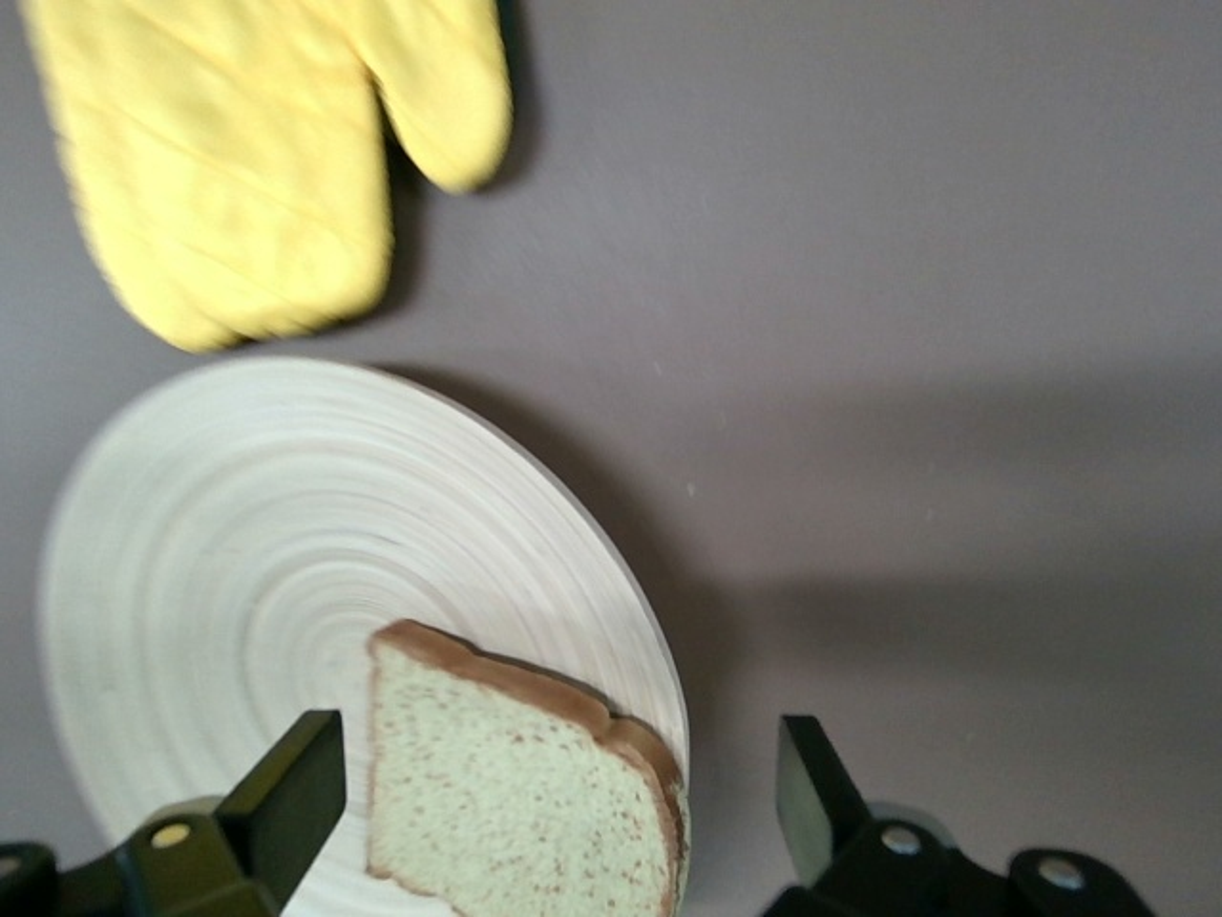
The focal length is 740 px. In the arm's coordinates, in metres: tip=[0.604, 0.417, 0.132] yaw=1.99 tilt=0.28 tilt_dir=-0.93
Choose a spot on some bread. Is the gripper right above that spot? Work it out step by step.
Bread: at (514, 791)
Spot straight below the gripper: (651, 597)
Error right in the image ≈ -0.049 m
Error up in the image ≈ -0.076 m
Image right, in the arm's axes = (cos(yaw), sin(yaw)) = (cos(1.99), sin(1.99)) = (-0.407, 0.913)
Image up, in the arm's axes = (-sin(yaw), cos(yaw)) = (-0.913, -0.407)
Move = error right × image right + error up × image up = -0.049 × (-0.407, 0.913) + (-0.076) × (-0.913, -0.407) = (0.089, -0.014) m
Target = tip + move = (0.604, 0.417) + (0.089, -0.014) = (0.693, 0.403) m
Distance to move = √(0.089² + (-0.014)²) = 0.090 m
Lined up (within 0.02 m)? 0.090 ≥ 0.02, so no
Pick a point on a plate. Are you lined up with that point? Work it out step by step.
Plate: at (251, 556)
Spot straight below the gripper: (651, 597)
Error right in the image ≈ -0.175 m
Error up in the image ≈ -0.004 m
Image right, in the arm's axes = (cos(yaw), sin(yaw)) = (cos(1.99), sin(1.99)) = (-0.407, 0.913)
Image up, in the arm's axes = (-sin(yaw), cos(yaw)) = (-0.913, -0.407)
Move = error right × image right + error up × image up = -0.175 × (-0.407, 0.913) + (-0.004) × (-0.913, -0.407) = (0.075, -0.158) m
Target = tip + move = (0.604, 0.417) + (0.075, -0.158) = (0.679, 0.259) m
Distance to move = √(0.075² + (-0.158)²) = 0.175 m
Lined up (within 0.02 m)? 0.175 ≥ 0.02, so no
